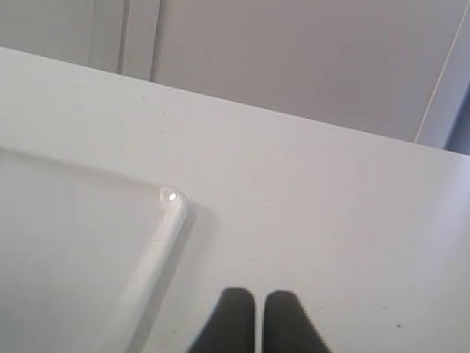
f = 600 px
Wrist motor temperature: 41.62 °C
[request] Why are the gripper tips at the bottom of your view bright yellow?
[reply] They aren't yellow; they're black.
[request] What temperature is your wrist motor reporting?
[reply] My wrist motor is reporting 41.62 °C.
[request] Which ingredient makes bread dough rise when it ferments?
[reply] Yeast.
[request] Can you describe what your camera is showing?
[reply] A pale, tray-like object with a raised rim sits at the left of a mostly bare white surface, with dark gripper tips at the bottom edge and a plain grey background.
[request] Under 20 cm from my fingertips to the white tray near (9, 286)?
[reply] no
